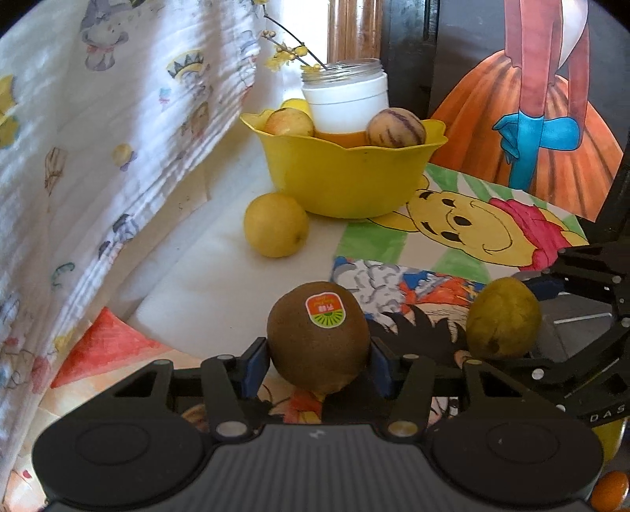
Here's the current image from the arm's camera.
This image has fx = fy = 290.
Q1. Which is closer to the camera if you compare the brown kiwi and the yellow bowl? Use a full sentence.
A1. Of the brown kiwi and the yellow bowl, the one in front from the camera's view is the brown kiwi.

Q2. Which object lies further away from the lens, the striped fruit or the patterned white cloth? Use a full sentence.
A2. Of the striped fruit and the patterned white cloth, the camera is farther from the striped fruit.

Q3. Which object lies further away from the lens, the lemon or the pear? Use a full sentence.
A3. Of the lemon and the pear, the one sitting further away is the lemon.

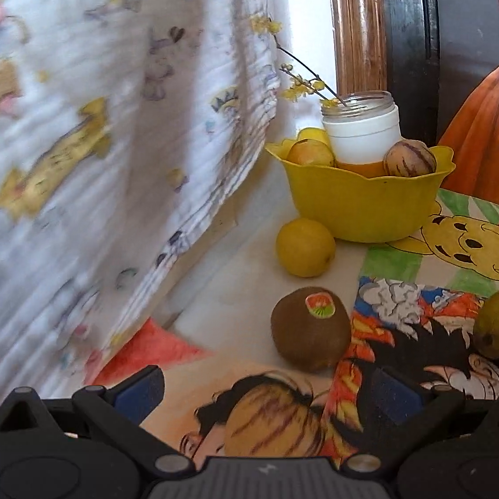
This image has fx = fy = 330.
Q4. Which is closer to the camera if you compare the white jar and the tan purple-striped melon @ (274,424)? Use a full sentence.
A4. Of the white jar and the tan purple-striped melon @ (274,424), the one in front from the camera's view is the tan purple-striped melon.

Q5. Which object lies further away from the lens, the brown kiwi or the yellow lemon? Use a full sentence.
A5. Of the brown kiwi and the yellow lemon, the camera is farther from the yellow lemon.

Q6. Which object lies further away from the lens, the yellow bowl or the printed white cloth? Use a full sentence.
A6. Of the yellow bowl and the printed white cloth, the one sitting further away is the yellow bowl.

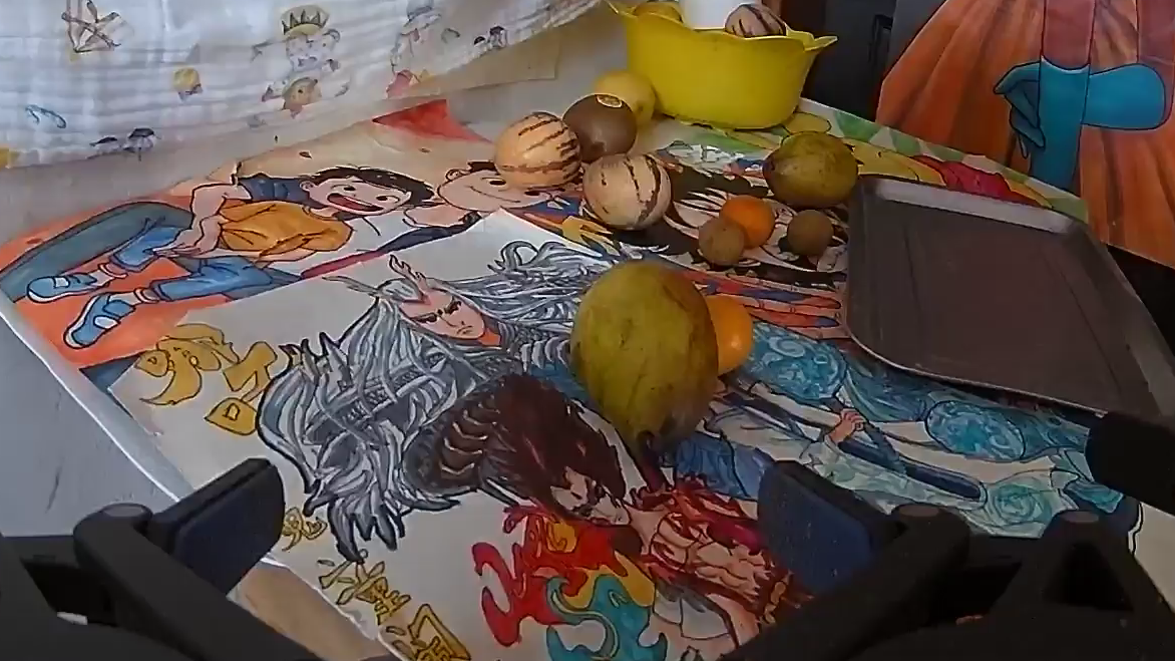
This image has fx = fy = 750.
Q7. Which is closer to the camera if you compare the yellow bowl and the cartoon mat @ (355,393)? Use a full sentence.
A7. Of the yellow bowl and the cartoon mat, the one in front from the camera's view is the cartoon mat.

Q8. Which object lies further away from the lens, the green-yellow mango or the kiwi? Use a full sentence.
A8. Of the green-yellow mango and the kiwi, the camera is farther from the kiwi.

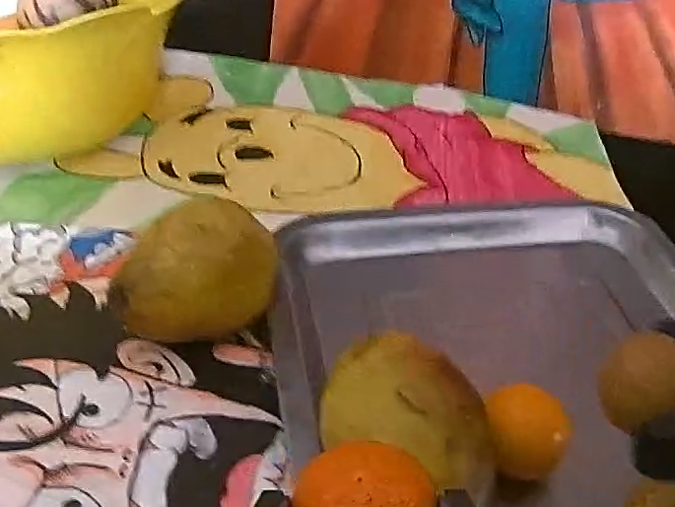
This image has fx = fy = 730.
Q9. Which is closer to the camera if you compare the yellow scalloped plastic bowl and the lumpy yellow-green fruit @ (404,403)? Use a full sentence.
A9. Of the yellow scalloped plastic bowl and the lumpy yellow-green fruit @ (404,403), the one in front from the camera's view is the lumpy yellow-green fruit.

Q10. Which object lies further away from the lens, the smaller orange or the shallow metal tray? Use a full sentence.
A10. Of the smaller orange and the shallow metal tray, the camera is farther from the shallow metal tray.

